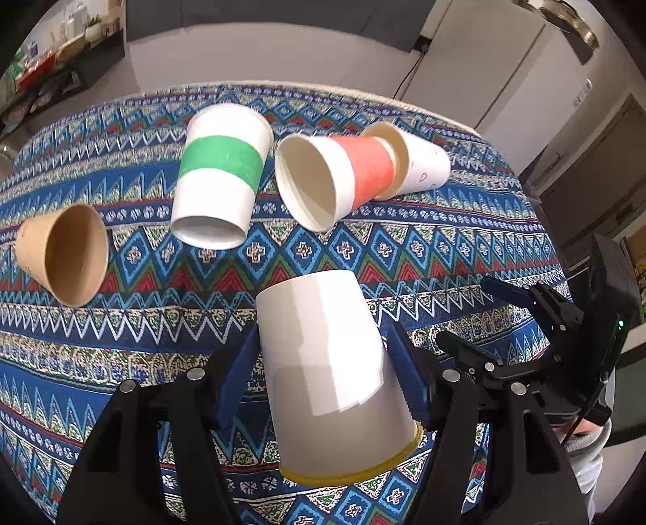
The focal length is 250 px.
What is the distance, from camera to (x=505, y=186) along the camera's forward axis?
344 mm

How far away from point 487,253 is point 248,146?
27.9 cm

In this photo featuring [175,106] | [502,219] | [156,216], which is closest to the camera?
[156,216]

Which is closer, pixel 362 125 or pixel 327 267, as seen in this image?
pixel 327 267

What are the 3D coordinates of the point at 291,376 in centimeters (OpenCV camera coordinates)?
(-1.2, 4.5, 9.1)

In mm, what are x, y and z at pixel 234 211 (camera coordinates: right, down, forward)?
(-52, -32, 140)

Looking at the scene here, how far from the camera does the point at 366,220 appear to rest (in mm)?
223

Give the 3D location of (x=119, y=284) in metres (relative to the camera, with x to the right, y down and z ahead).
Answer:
(-0.151, 0.016, 0.140)

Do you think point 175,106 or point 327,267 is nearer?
point 327,267

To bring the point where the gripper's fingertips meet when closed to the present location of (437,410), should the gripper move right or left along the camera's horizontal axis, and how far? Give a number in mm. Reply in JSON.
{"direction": "right", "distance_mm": 36}

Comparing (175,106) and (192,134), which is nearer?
(192,134)

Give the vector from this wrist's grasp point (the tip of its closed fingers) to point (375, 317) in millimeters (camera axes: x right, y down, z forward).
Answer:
(40, 5, 51)

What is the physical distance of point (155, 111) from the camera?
22.8 cm

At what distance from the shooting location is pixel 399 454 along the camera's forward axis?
74mm

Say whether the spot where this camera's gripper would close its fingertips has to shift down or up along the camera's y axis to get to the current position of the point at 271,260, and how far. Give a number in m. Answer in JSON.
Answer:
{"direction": "up", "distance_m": 0.037}

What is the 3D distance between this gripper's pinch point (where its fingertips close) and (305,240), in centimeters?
8.7

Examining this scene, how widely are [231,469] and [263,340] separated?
0.330ft

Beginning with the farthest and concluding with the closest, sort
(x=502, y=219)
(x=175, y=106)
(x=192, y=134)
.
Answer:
1. (x=502, y=219)
2. (x=175, y=106)
3. (x=192, y=134)

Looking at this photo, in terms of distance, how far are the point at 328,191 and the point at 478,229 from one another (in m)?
0.220

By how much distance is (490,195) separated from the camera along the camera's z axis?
32.1 cm

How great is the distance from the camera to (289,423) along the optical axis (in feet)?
0.277

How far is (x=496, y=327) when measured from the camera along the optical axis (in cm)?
21.0

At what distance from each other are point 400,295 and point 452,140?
340mm

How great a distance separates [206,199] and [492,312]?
27.8 centimetres

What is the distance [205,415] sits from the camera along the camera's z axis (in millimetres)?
60

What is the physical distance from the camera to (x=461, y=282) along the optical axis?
0.732 feet

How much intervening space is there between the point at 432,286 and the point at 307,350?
15.9 cm
